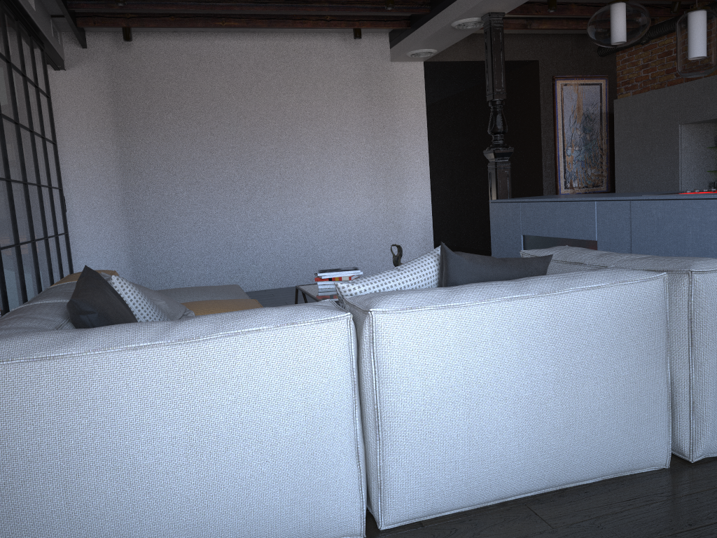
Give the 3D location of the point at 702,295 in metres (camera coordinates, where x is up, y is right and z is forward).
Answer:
(-0.07, 1.11, 1.99)

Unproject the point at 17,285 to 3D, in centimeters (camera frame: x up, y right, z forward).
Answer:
(-7, -194, 353)

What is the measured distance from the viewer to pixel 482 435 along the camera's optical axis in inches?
70.3

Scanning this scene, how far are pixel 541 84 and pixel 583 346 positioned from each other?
252 inches

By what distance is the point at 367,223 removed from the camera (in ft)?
23.3

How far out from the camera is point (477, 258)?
2130 mm

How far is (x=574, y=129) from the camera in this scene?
768 centimetres

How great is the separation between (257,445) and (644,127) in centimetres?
622

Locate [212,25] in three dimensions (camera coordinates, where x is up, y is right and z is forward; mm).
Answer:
(2306, -1361, 5790)

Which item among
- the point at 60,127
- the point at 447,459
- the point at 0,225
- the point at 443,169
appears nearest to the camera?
the point at 447,459

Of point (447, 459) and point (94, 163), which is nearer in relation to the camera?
point (447, 459)

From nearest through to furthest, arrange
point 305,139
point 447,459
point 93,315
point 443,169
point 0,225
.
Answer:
1. point 447,459
2. point 93,315
3. point 0,225
4. point 305,139
5. point 443,169

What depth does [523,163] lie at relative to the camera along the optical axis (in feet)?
26.5

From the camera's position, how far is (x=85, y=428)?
149cm

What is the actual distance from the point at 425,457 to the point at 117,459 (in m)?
0.82

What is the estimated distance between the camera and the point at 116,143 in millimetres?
6264

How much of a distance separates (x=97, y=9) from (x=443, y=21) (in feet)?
9.68

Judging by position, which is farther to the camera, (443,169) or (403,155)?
(443,169)

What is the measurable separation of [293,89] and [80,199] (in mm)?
2485

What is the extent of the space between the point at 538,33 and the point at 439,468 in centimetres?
693

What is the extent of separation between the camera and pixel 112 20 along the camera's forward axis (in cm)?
554

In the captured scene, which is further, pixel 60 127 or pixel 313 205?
pixel 313 205

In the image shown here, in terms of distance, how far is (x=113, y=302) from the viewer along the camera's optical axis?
2173 millimetres
